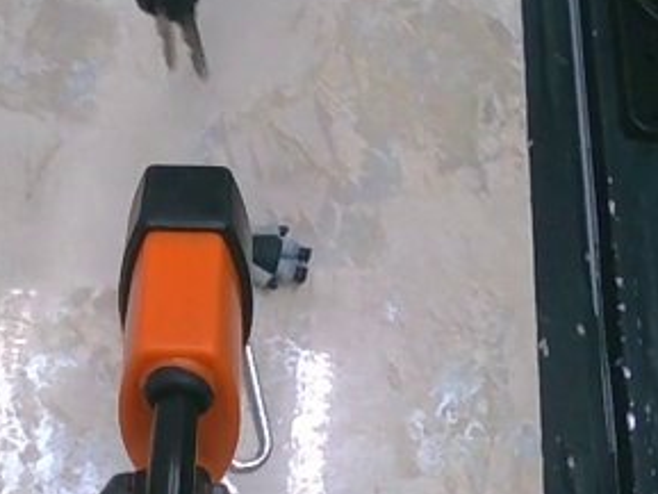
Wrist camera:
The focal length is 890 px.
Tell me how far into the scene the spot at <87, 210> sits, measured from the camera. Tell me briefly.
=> Its depth is about 0.381m.
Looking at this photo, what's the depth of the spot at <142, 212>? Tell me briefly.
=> Around 0.149m.
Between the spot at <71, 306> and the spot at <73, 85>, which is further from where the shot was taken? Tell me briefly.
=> Probably the spot at <73, 85>.
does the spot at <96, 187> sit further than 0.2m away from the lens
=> Yep
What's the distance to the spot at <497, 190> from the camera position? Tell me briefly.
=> Depth: 0.454m.
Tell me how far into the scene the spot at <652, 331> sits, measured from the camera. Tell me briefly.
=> Estimated at 0.433m.
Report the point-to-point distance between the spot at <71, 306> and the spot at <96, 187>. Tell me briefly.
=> Roughly 0.059m in a straight line.
